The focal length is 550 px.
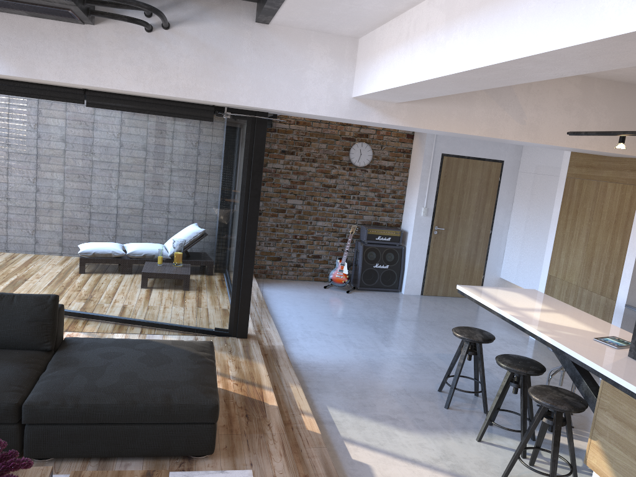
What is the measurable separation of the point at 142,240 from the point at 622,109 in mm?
4468

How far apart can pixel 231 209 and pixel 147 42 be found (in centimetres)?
156

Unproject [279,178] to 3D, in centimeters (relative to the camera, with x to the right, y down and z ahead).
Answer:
(-56, -99, 797)

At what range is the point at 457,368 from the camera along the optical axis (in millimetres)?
4592

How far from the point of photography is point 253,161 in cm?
479

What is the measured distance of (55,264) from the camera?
5143 mm

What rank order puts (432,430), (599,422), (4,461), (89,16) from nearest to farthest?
(4,461), (599,422), (89,16), (432,430)

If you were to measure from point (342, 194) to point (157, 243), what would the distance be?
376 centimetres

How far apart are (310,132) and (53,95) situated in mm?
4145

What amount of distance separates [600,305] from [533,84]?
2.51 m

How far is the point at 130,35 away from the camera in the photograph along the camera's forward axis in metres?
3.93

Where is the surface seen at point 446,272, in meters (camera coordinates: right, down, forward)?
(1.95, 0.39, 8.32)

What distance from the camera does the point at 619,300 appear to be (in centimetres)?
548

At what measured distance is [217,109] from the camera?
15.3ft

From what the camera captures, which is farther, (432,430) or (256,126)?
(256,126)

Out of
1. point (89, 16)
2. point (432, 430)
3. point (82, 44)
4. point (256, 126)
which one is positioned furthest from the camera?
point (256, 126)

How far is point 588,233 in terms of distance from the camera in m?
5.97

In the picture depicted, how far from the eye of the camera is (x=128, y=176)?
4949 mm

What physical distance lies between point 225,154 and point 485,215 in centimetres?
479

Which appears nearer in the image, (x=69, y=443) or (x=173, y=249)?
(x=69, y=443)

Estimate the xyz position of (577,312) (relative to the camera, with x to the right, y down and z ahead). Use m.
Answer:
(2.16, 0.54, 4.57)

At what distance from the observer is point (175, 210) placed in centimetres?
497

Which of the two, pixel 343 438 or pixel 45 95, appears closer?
pixel 343 438
